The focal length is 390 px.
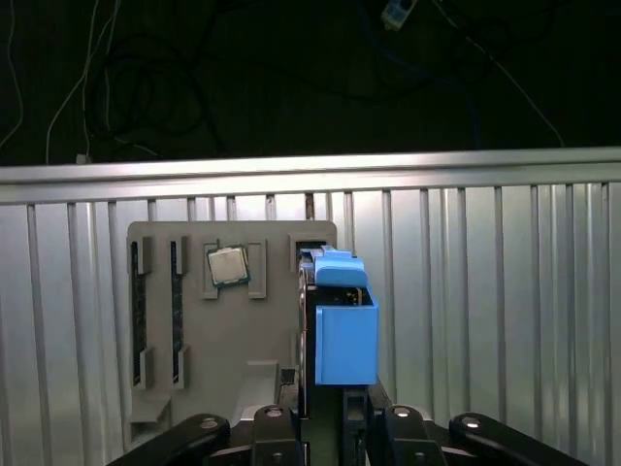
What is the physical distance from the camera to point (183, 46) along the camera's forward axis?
1202 millimetres

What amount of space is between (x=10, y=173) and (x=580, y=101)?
61.10 inches

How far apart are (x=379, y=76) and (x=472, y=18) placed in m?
0.36

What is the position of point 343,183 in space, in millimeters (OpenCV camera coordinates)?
(34, -57, 395)

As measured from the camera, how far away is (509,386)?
41.1 cm

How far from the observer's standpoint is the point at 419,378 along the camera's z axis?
1.330ft

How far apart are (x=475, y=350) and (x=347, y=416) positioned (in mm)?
341

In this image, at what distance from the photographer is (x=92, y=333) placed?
388mm

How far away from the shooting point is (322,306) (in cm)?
11.9

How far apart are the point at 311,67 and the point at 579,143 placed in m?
0.93

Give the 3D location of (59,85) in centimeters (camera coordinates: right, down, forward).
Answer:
(-79.3, -48.1, 119.9)

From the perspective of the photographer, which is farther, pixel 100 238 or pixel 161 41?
pixel 161 41

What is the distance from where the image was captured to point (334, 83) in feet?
4.04

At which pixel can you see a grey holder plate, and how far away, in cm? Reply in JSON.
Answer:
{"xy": [253, 331], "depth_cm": 38.6}

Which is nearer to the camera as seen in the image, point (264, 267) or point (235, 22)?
point (264, 267)

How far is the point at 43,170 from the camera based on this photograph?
37.9 centimetres

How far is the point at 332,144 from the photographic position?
4.062 feet

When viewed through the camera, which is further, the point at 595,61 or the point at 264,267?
the point at 595,61

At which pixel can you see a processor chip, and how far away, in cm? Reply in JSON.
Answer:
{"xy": [225, 265], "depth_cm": 37.1}
